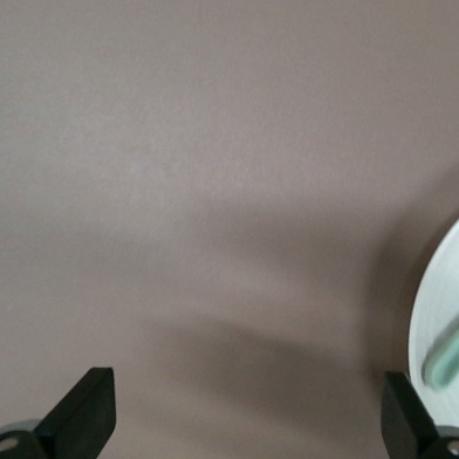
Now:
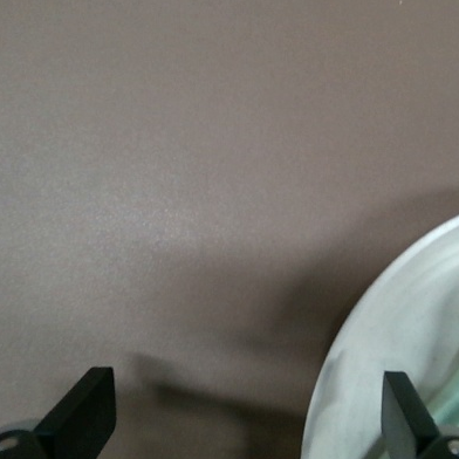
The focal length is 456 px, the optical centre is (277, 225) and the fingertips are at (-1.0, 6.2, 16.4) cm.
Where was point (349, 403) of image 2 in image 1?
[439, 293]
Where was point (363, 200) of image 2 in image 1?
[442, 156]
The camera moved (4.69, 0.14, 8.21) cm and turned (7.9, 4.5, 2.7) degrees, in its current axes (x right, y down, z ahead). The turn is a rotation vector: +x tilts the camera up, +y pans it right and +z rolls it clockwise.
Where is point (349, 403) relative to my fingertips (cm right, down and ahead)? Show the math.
Same point in image 1: (439, 293)
Lens distortion: small
Corrected for the turn = (439, 293) rotated by (-7.9, -4.5, -2.7) degrees = (408, 349)
Shift in x = 408 - 349 = 59 px
Pixels from centre = 408 - 277 = 131 px
Depth = (focal length * move right - pixels from centre * move ahead) / shift = (456 * 4.69 - 131 * 8.21) / 59 = (2138.64 - 1075.51) / 59 = 1063.13 / 59 = 18.0 cm
Right of the camera = (x - centre x) * depth / focal length = (349 - 277) * 18.0 / 456 = 2.8 cm
Down from the camera = (y - centre y) * depth / focal length = (403 - 225) * 18.0 / 456 = 7.0 cm
Offset = (right, down, depth) - fingertips = (2.8, 7.0, 18.0) - (-1.0, 6.2, 16.4) = (3.8, 0.8, 1.6) cm
Would closing now pinch that exact spot? no
